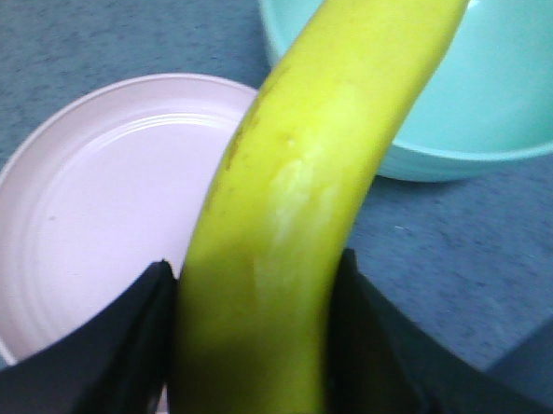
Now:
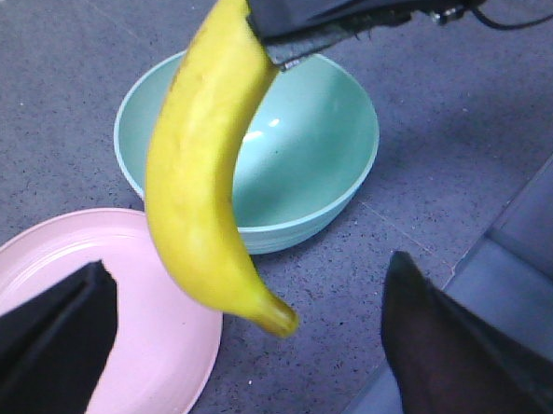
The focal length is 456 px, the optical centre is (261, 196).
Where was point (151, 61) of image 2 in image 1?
out of view
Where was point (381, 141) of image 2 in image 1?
out of view
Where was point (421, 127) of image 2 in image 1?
out of view
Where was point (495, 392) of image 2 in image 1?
on the gripper
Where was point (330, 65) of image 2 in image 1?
out of view
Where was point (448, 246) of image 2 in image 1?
out of view
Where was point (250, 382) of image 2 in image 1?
hidden
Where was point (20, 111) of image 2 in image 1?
out of view
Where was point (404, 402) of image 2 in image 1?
on the gripper
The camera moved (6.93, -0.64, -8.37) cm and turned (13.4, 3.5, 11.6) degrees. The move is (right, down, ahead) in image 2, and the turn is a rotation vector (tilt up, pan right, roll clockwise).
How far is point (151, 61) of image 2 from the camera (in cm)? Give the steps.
Same point in image 1: out of view, so can't triangulate
Estimated depth ≈ 54.4 cm
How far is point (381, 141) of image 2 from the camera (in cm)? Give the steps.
Same point in image 1: out of view, so can't triangulate
Estimated depth ≈ 46.3 cm
